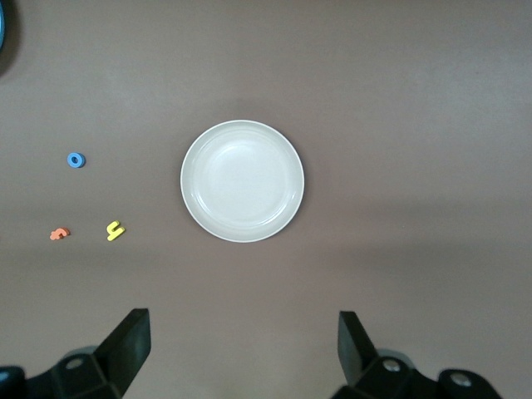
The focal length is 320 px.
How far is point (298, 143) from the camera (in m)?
0.526
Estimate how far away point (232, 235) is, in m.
0.545
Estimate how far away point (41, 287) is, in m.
0.593
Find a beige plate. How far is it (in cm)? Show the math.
Location: (242, 180)
Endpoints: (180, 181), (304, 181)
Size in the image = 304 - 180 = 124 px
Actual size ≈ 20.0 cm
Depth = focal length × actual size / size in the image = 320 × 20.0 / 124 = 51.6 cm
